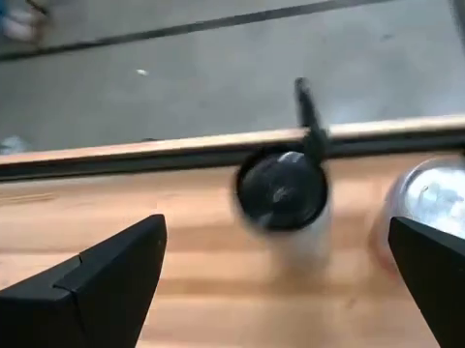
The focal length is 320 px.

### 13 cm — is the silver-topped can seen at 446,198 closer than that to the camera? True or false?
false

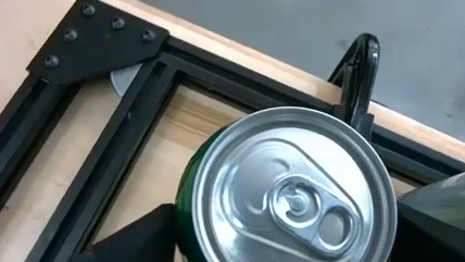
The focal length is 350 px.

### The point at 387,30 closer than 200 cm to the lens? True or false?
true

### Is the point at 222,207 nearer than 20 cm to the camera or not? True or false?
true

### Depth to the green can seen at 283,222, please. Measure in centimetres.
about 9.0 cm

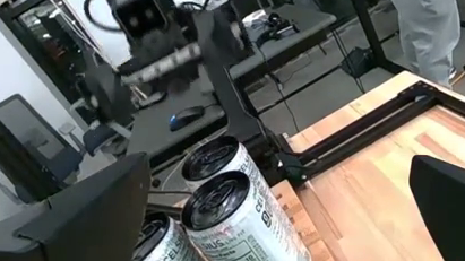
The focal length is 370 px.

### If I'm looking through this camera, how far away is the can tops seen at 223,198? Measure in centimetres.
about 25.1 cm

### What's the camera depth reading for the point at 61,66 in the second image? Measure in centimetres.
about 22.0 cm

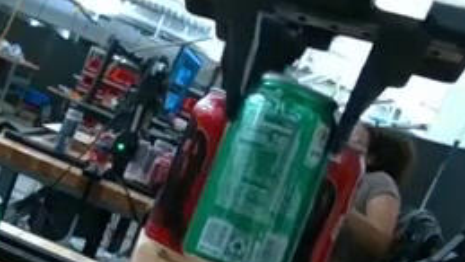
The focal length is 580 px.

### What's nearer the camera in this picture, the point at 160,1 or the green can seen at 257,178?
the green can seen at 257,178

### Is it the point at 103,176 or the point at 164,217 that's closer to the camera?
the point at 164,217

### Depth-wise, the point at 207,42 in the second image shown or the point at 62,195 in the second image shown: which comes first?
the point at 62,195 in the second image shown

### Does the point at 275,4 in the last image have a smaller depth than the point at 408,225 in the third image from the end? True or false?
false

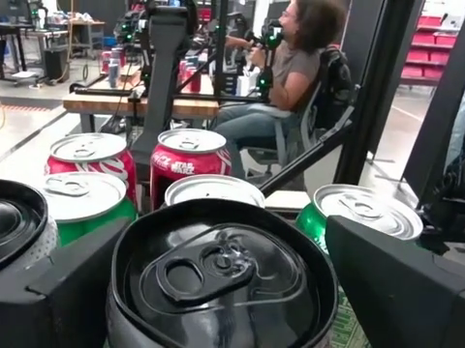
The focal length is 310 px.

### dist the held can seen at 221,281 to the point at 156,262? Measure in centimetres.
about 2.0 cm

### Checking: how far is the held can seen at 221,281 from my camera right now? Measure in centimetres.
about 8.4 cm

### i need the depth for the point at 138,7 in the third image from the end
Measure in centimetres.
about 37.4 cm

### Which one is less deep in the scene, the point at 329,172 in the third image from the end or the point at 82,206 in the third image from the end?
the point at 82,206 in the third image from the end

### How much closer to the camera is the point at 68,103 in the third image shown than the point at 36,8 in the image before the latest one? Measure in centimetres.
203.6 cm

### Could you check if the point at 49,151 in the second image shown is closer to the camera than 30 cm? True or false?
true

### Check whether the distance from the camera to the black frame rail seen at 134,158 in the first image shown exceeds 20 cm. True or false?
true

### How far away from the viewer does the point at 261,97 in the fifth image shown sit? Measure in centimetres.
about 183.9 cm

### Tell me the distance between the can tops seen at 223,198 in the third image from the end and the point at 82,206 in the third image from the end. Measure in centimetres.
about 18.1 cm

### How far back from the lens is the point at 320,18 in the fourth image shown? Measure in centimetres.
about 38.4 cm

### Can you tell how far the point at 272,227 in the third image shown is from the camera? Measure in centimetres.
about 25.1 cm

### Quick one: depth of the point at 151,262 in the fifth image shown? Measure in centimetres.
about 8.9 cm

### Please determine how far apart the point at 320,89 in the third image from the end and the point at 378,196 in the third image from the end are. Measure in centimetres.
about 230.2 cm

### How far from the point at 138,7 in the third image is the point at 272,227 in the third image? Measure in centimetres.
about 25.9 cm

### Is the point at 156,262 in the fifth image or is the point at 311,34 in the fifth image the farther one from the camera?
the point at 311,34 in the fifth image

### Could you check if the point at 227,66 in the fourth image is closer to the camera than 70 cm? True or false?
true

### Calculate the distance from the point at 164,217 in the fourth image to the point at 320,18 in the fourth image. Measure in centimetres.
about 17.3 cm

